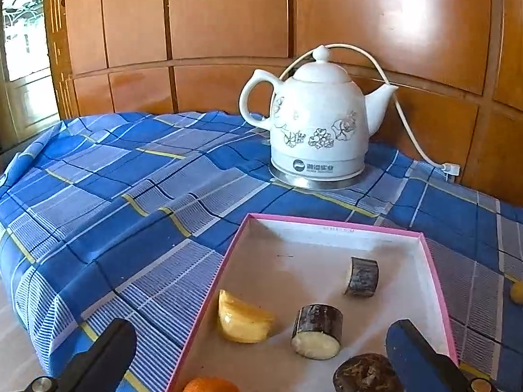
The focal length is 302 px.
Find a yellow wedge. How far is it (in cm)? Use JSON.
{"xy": [243, 316], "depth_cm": 21.2}
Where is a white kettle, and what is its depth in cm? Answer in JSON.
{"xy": [316, 126], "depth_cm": 37.1}
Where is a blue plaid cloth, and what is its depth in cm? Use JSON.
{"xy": [146, 204], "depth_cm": 38.7}
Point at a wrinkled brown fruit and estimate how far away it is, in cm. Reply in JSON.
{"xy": [368, 385], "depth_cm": 16.2}
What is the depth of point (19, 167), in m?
0.537
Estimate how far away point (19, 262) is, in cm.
30.9
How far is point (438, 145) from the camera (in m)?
0.464
